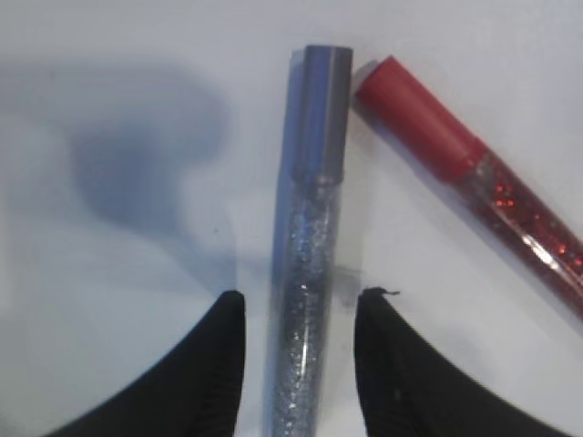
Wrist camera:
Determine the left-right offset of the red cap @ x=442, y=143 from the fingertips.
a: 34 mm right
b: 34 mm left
a
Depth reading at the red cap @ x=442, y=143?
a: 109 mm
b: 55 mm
a
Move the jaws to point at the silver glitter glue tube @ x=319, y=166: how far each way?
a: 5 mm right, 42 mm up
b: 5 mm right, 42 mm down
a
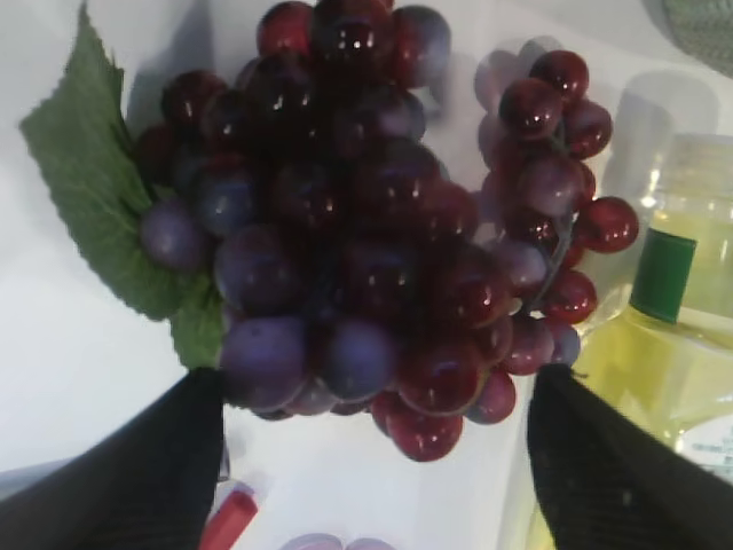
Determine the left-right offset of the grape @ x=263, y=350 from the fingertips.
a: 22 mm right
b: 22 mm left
b
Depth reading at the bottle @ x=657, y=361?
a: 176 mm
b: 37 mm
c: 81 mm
a
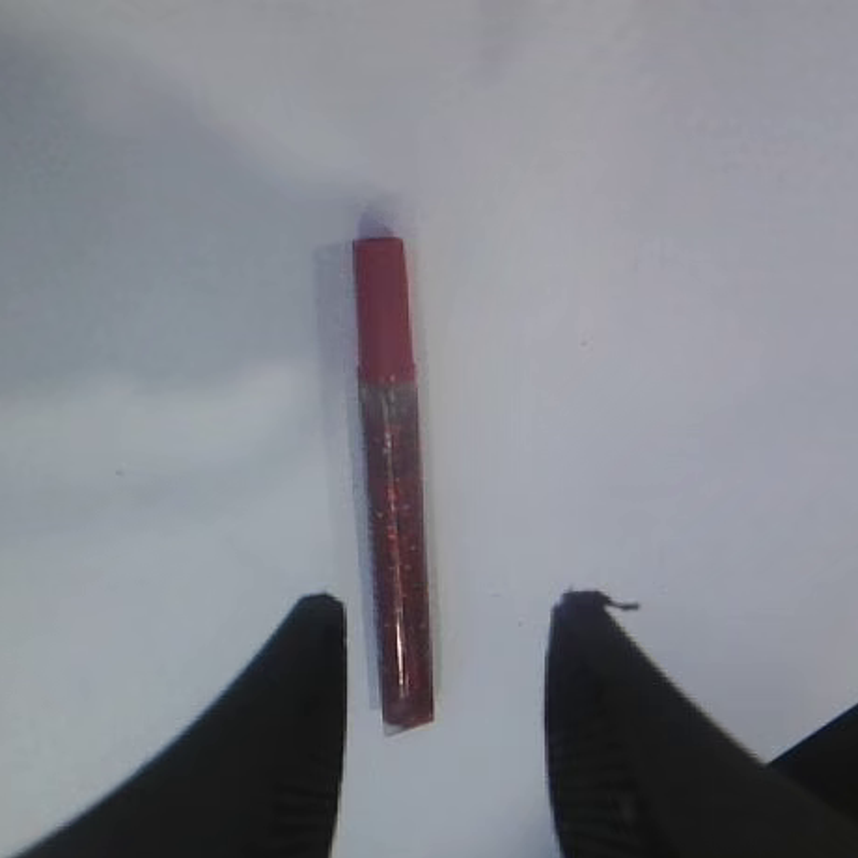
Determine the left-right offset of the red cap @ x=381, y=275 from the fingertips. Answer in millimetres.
14 mm left
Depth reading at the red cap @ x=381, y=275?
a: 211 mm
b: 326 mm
a
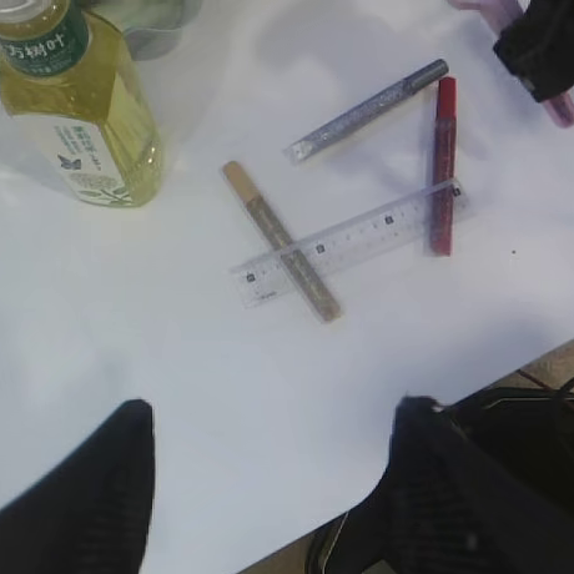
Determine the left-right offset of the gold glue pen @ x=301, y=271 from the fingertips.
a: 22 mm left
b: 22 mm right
b
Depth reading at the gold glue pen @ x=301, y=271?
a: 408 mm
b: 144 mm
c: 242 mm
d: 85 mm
a
